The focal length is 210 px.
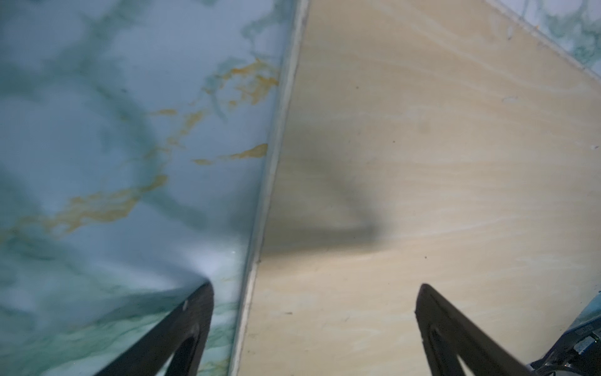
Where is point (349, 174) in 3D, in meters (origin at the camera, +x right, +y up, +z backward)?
(0.017, 0.001, -0.093)

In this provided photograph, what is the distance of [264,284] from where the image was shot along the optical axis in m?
0.103

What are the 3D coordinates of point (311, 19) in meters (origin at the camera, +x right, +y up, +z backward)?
(0.000, 0.048, -0.069)

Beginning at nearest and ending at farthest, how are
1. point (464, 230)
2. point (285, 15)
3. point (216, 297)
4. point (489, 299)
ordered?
1. point (285, 15)
2. point (216, 297)
3. point (464, 230)
4. point (489, 299)

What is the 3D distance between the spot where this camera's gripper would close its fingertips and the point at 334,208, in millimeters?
38

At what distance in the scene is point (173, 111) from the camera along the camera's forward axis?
0.067 meters

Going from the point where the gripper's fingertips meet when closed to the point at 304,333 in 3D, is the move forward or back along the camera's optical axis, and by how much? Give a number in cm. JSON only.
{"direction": "forward", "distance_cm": 3.0}

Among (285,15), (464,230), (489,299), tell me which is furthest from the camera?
(489,299)

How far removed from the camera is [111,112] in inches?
2.46

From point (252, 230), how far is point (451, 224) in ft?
0.376

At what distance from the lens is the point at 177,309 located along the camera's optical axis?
2.98 inches

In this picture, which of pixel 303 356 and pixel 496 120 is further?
pixel 303 356

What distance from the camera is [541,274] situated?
197 mm

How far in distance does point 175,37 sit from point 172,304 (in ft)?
0.322

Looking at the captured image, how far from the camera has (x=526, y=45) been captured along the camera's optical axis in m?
0.095

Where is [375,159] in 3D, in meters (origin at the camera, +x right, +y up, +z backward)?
(0.029, 0.007, -0.094)

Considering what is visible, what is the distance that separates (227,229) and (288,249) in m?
0.029

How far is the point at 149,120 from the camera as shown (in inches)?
2.60

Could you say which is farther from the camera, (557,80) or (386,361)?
(386,361)

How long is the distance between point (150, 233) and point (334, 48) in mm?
93

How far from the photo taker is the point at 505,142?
4.48 inches

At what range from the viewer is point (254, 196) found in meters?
0.086

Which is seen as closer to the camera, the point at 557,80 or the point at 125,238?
the point at 125,238

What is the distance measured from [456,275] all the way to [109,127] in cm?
20.3

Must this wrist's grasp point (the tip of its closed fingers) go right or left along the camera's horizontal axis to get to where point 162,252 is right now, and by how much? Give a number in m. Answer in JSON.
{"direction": "left", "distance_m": 0.058}

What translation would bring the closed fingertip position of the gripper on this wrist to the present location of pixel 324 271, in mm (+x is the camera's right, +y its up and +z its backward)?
(7, 4, -16)

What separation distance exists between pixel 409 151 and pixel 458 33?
46mm
